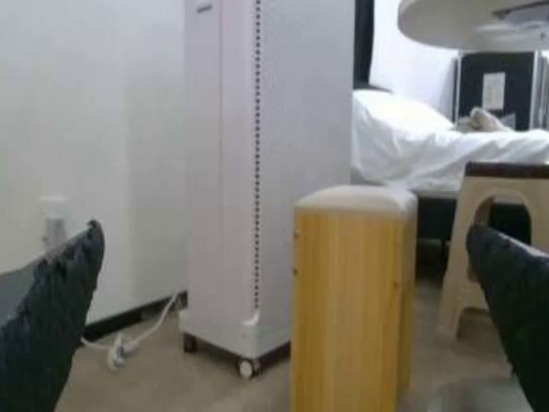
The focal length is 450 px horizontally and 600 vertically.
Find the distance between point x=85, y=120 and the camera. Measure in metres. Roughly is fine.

1.42

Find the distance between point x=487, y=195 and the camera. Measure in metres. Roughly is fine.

1.54

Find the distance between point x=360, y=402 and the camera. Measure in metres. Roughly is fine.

0.94

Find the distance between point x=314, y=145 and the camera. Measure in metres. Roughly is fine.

1.39

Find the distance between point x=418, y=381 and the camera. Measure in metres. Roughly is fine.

1.25

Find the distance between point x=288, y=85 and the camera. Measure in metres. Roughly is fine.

1.27

